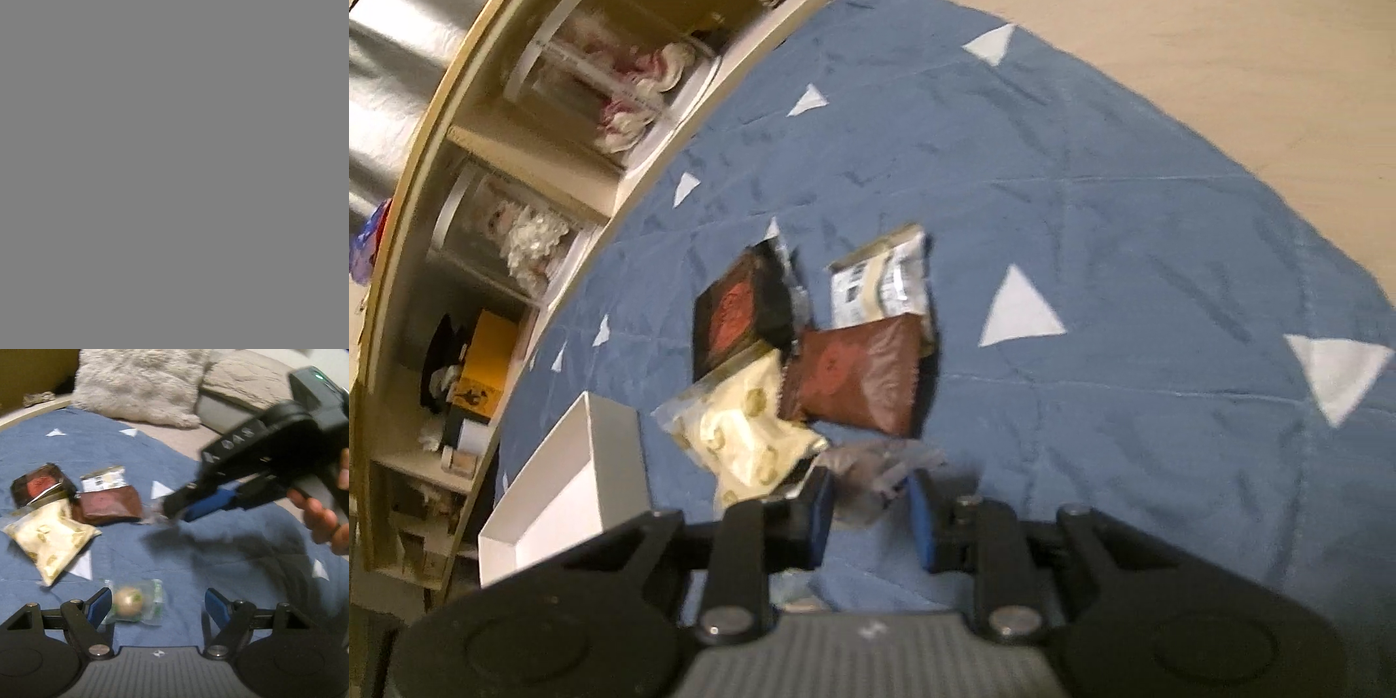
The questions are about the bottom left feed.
[request] Would you say the shaggy grey-white pillow located at column 137, row 386 sits under 20cm away from the camera?
[reply] no
[request] Would you say the spot at pixel column 147, row 402 sits under 89cm away from the camera?
[reply] yes
[request] Would you say the spot at pixel column 163, row 510 sits under 39cm away from the camera?
[reply] yes
[request] Would you say the spot at pixel column 109, row 414 sits under 74cm away from the camera?
[reply] yes
[request] Would you say the spot at pixel column 73, row 622 sits under 20cm away from the camera?
[reply] yes
[request] Would you say the spot at pixel column 271, row 540 sits under 20cm away from the camera?
[reply] no
[request] Camera-to-spot at pixel column 320, row 580 range? Tell me briefly.
[reply] Maybe 22.4cm.
[request] What's the camera depth reading for the spot at pixel column 204, row 375? Tell me briefly.
[reply] 47.2cm, roughly.
